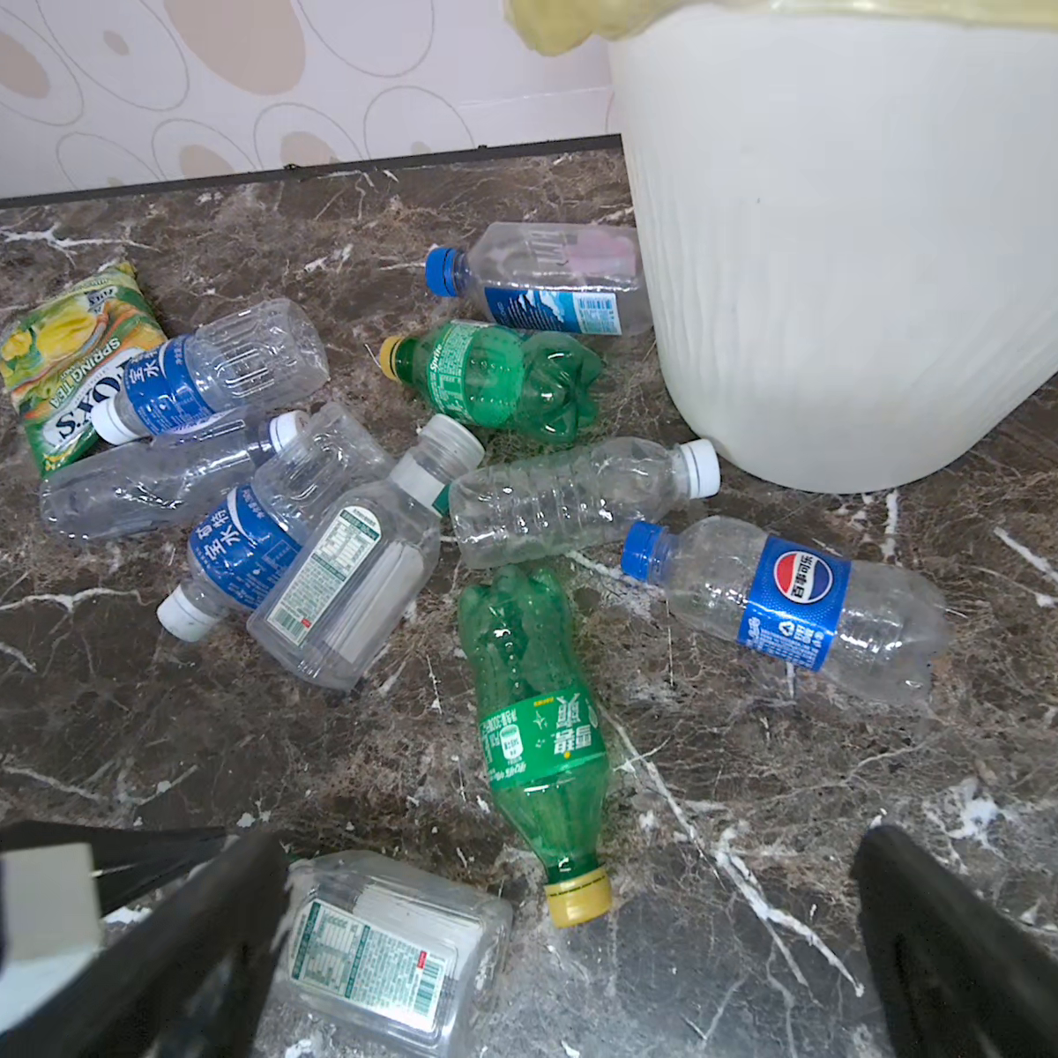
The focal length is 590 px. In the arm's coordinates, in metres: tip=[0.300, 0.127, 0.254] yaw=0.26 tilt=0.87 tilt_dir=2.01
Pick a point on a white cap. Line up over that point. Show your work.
White cap: pixel (186, 622)
Spot straight below the gripper: (656, 804)
Gap right in the image ~ -0.274 m
Gap up in the image ~ 0.095 m
Image right, in the arm's axes = (cos(yaw), sin(yaw)) = (cos(0.26), sin(0.26)) = (0.966, 0.257)
Image up, in the arm's axes = (-sin(yaw), cos(yaw)) = (-0.257, 0.966)
Move = gap right * image right + gap up * image up = -0.274 * (0.966, 0.257) + 0.095 * (-0.257, 0.966) = (-0.289, 0.021) m
New position = tip + move = (0.300, 0.127) + (-0.289, 0.021) = (0.011, 0.148) m
Distance to move = sqrt((-0.289)**2 + 0.021**2) = 0.290 m
Already lined up (within 0.02 m)? 0.290 >= 0.02, so no
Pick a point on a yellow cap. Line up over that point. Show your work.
Yellow cap: pixel (580, 897)
Spot straight below the gripper: (656, 804)
Gap right in the image ~ -0.034 m
Gap up in the image ~ -0.035 m
Image right, in the arm's axes = (cos(yaw), sin(yaw)) = (cos(0.26), sin(0.26)) = (0.966, 0.257)
Image up, in the arm's axes = (-sin(yaw), cos(yaw)) = (-0.257, 0.966)
Move = gap right * image right + gap up * image up = -0.034 * (0.966, 0.257) + (-0.035) * (-0.257, 0.966) = (-0.024, -0.043) m
New position = tip + move = (0.300, 0.127) + (-0.024, -0.043) = (0.276, 0.084) m
Distance to move = sqrt((-0.024)**2 + (-0.043)**2) = 0.049 m
Already lined up (within 0.02 m)? 0.049 >= 0.02, so no
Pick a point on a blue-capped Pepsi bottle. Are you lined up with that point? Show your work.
Blue-capped Pepsi bottle: pixel (850, 619)
Spot straight below the gripper: (656, 804)
Gap right in the image ~ 0.097 m
Gap up in the image ~ 0.076 m
Image right, in the arm's axes = (cos(yaw), sin(yaw)) = (cos(0.26), sin(0.26)) = (0.966, 0.257)
Image up, in the arm's axes = (-sin(yaw), cos(yaw)) = (-0.257, 0.966)
Move = gap right * image right + gap up * image up = 0.097 * (0.966, 0.257) + 0.076 * (-0.257, 0.966) = (0.074, 0.098) m
New position = tip + move = (0.300, 0.127) + (0.074, 0.098) = (0.374, 0.225) m
Distance to move = sqrt(0.074**2 + 0.098**2) = 0.123 m
Lined up (within 0.02 m)? 0.123 >= 0.02, so no
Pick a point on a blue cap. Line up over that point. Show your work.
Blue cap: pixel (644, 534)
Spot straight below the gripper: (656, 804)
Gap right in the image ~ 0.003 m
Gap up in the image ~ 0.129 m
Image right, in the arm's axes = (cos(yaw), sin(yaw)) = (cos(0.26), sin(0.26)) = (0.966, 0.257)
Image up, in the arm's axes = (-sin(yaw), cos(yaw)) = (-0.257, 0.966)
Move = gap right * image right + gap up * image up = 0.003 * (0.966, 0.257) + 0.129 * (-0.257, 0.966) = (-0.030, 0.125) m
New position = tip + move = (0.300, 0.127) + (-0.030, 0.125) = (0.270, 0.252) m
Distance to move = sqrt((-0.030)**2 + 0.125**2) = 0.129 m
Already lined up (within 0.02 m)? 0.129 >= 0.02, so no
